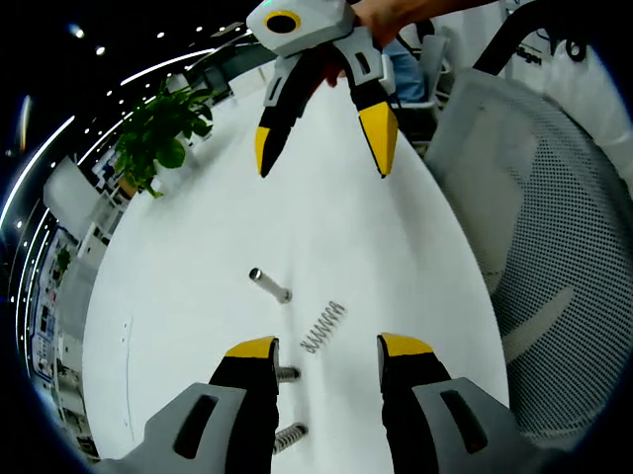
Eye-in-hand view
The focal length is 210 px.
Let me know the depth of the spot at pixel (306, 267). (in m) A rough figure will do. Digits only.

0.23

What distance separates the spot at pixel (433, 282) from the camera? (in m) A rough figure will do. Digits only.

0.18

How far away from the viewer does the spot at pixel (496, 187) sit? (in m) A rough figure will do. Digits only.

0.17

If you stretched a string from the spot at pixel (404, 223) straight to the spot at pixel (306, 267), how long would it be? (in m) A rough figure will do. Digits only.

0.12

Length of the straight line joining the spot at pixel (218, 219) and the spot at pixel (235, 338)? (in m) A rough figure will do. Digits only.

0.21

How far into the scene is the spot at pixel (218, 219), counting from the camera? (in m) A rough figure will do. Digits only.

0.33

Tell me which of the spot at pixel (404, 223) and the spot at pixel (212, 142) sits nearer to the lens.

spot at pixel (404, 223)

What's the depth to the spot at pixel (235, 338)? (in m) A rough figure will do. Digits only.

0.20

